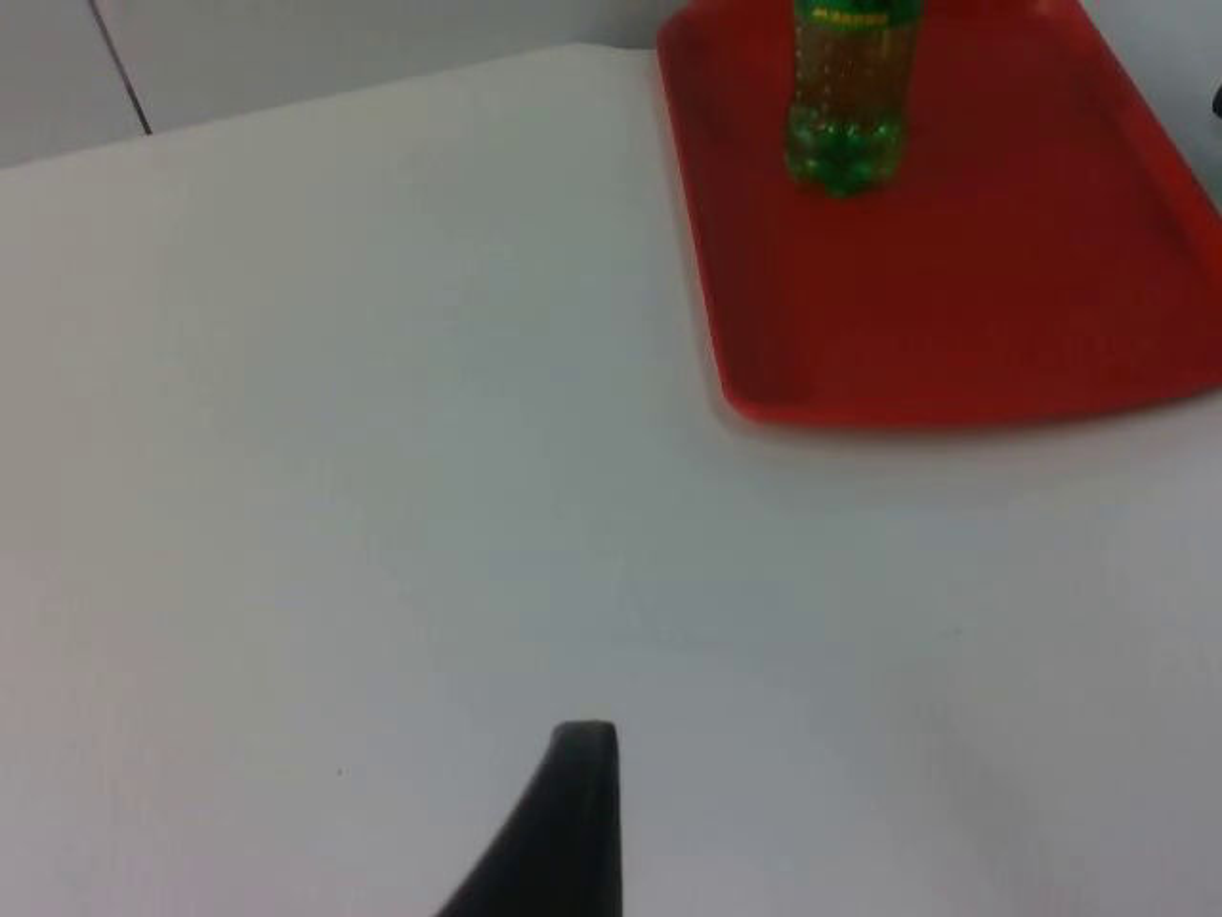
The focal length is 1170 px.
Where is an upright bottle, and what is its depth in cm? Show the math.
Position in the image: (850, 98)
Opposite edges: (793, 93), (905, 100)
Size in the image = √((905 − 793)² + (100 − 93)²) = 112 px
Real size ≈ 5.6 cm
Distance from the camera = focal length × real size ÷ size in the image = 1170 × 5.6 ÷ 112 = 58.5 cm
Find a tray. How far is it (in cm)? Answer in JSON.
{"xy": [955, 365], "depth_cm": 53.9}
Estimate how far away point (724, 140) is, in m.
0.663
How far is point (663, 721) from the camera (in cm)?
43.7
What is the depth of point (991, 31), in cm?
71.8
